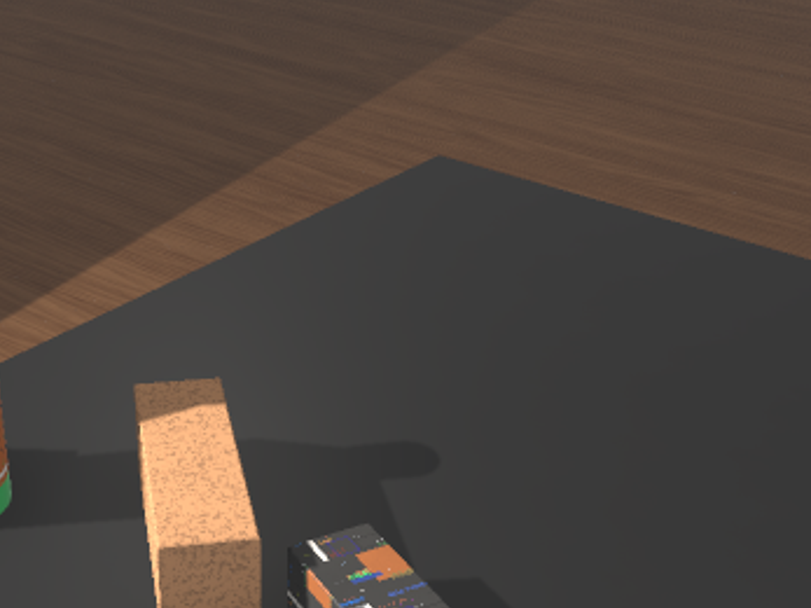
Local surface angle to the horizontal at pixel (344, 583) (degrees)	0
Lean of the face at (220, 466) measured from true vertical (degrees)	90
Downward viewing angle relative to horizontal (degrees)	26
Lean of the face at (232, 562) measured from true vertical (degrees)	0
